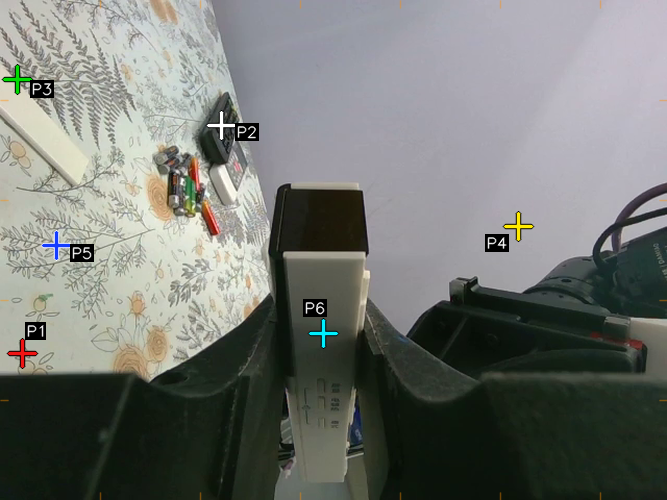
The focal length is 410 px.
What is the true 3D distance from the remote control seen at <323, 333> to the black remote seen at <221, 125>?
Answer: About 49 centimetres.
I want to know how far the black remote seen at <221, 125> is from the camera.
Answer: About 54 centimetres.
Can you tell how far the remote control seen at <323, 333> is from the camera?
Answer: About 11 centimetres.
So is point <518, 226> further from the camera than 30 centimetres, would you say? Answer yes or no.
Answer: Yes.
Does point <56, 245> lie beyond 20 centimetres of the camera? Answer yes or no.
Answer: Yes.
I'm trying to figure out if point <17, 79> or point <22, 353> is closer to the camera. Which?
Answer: Point <22, 353>.
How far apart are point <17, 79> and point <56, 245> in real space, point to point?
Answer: About 11 centimetres.
